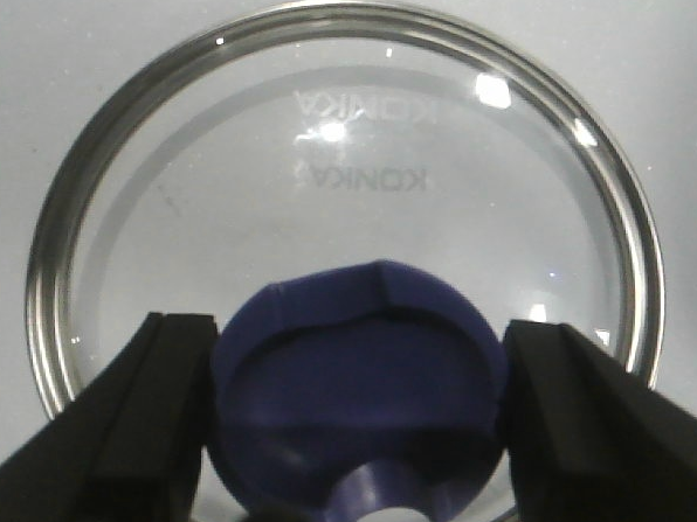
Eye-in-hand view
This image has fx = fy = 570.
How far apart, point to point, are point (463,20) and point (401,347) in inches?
Around 4.2 inches
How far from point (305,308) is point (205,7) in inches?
Around 4.4 inches
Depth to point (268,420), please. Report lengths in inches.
Around 3.7 inches
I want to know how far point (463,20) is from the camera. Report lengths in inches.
Around 6.2 inches
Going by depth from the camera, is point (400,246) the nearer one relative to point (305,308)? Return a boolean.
False
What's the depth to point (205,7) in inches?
Around 6.3 inches
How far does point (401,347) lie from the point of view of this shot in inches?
Around 3.6 inches
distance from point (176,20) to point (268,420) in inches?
Around 4.8 inches
